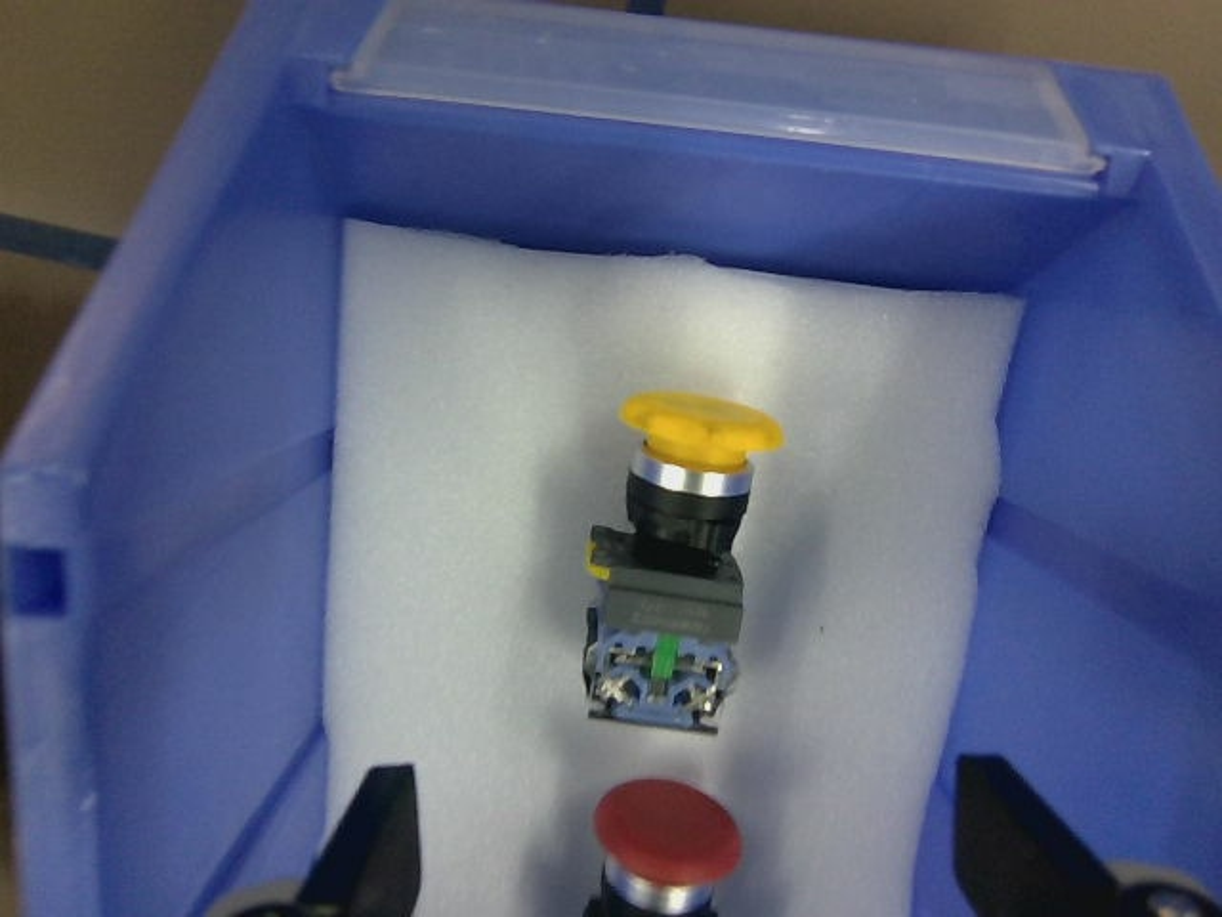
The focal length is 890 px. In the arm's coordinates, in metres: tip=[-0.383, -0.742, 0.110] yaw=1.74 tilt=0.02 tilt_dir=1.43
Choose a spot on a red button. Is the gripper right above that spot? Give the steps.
Red button: pixel (673, 835)
Where the gripper would land: (662, 681)
Gap right in the picture: about 0.002 m
Gap up in the picture: about -0.045 m
Picture right, in the arm's axes = (cos(yaw), sin(yaw)) = (cos(1.74), sin(1.74)) = (-0.168, 0.986)
Picture up, in the arm's axes = (-sin(yaw), cos(yaw)) = (-0.986, -0.168)
Move = gap right * picture right + gap up * picture up = 0.002 * (-0.168, 0.986) + (-0.045) * (-0.986, -0.168) = (0.044, 0.010) m
Target = tip + move = (-0.383, -0.742) + (0.044, 0.010) = (-0.339, -0.732) m
Length of the move = sqrt(0.044^2 + 0.010^2) = 0.045 m
Lined up (within 0.02 m)? 0.045 >= 0.02, so no
